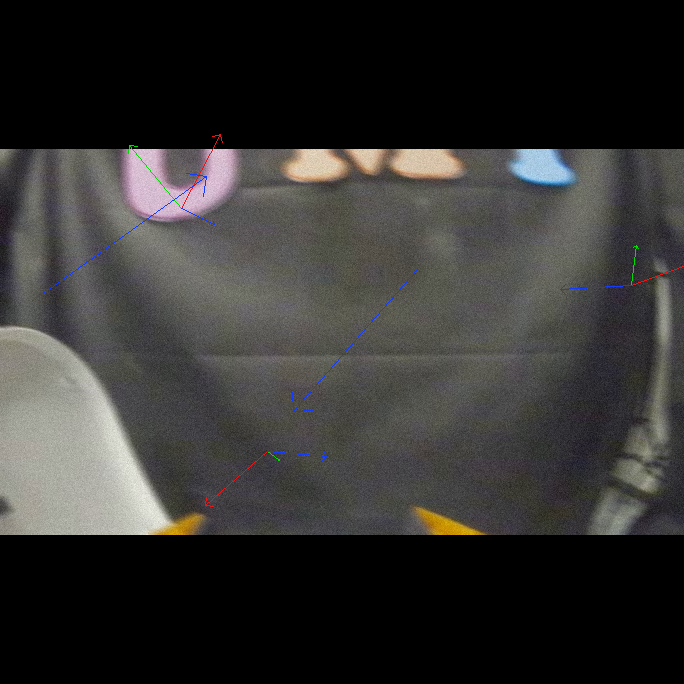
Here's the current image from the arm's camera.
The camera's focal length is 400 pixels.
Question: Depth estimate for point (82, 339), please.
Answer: 31.1 inches

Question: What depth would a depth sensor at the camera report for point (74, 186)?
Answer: 29.8 inches

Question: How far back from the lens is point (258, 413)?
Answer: 31.8 inches

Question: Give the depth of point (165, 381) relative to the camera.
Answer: 31.9 inches

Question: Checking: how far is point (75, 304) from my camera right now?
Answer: 30.6 inches

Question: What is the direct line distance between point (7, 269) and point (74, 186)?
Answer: 11.3 inches

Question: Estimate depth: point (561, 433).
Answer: 31.1 inches

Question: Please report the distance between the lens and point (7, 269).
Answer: 26.1 inches

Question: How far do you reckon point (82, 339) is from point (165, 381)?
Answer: 9.5 inches

